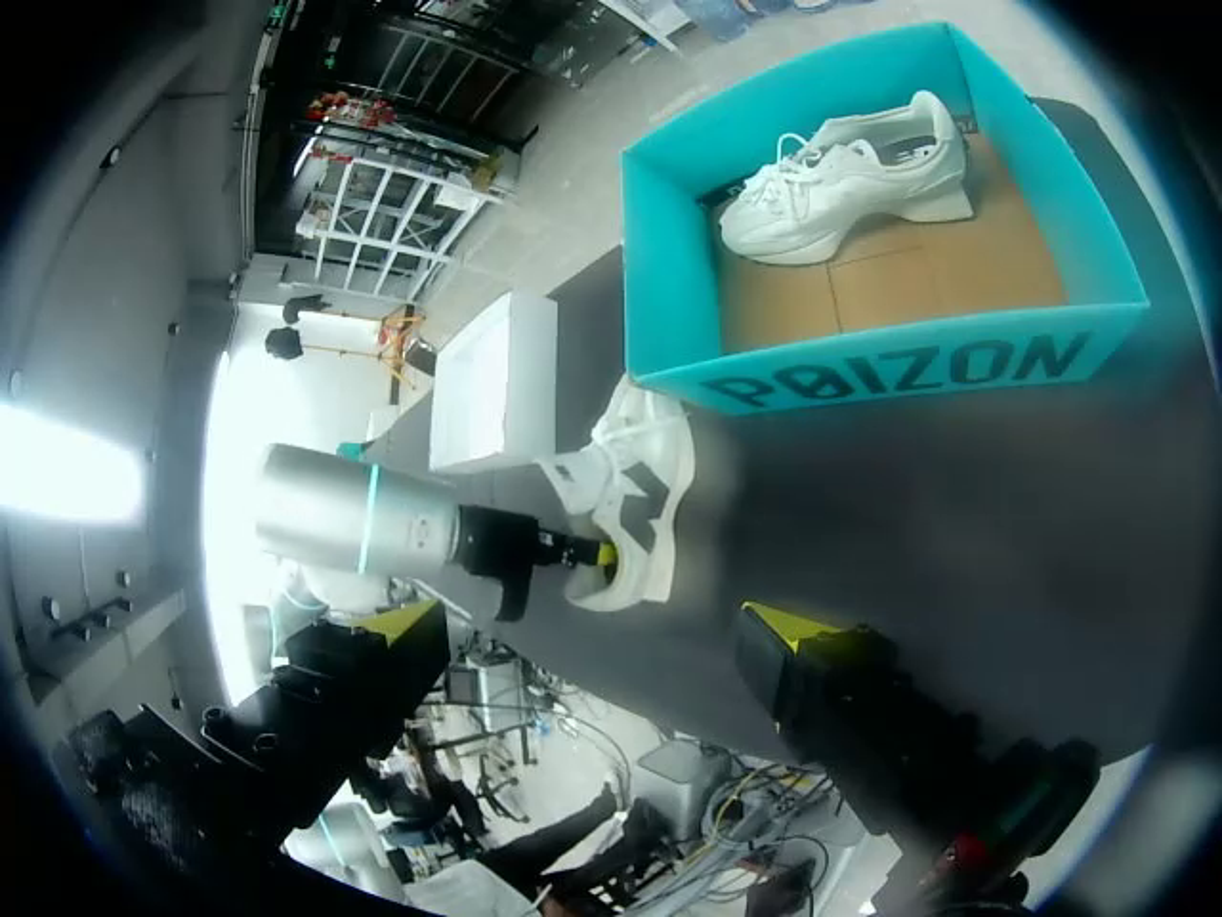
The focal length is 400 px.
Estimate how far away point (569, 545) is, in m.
0.408
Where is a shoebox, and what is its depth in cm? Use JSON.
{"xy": [842, 319], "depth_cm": 32.0}
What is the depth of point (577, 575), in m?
0.460
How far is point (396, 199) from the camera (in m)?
3.137
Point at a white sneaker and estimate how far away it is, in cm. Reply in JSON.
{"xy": [631, 478], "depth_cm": 43.8}
